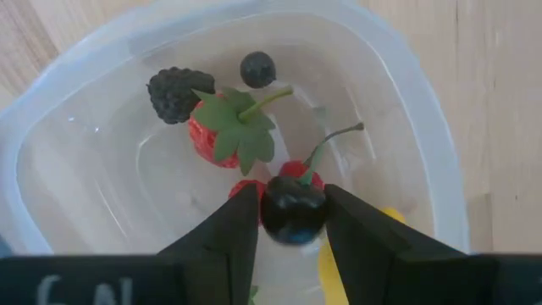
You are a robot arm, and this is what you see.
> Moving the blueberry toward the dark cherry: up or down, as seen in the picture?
Down.
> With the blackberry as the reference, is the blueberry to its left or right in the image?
Right.
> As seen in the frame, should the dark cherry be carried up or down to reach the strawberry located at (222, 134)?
Up.
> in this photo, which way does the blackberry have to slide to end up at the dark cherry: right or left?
Right.
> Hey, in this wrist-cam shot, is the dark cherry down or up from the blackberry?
Down.
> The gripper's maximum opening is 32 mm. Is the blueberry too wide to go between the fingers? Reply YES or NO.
NO.
